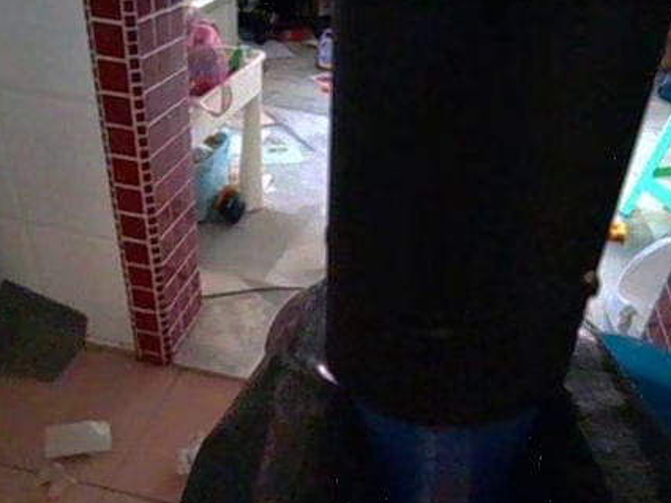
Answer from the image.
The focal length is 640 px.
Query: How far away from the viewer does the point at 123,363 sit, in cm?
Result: 118 cm
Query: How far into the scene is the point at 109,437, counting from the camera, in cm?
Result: 103 cm
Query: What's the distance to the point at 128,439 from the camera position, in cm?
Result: 104 cm
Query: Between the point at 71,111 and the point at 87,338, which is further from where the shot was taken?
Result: the point at 87,338
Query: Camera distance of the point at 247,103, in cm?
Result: 147 cm
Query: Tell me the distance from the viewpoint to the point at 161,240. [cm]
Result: 107 cm
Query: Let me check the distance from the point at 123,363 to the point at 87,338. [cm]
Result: 9 cm
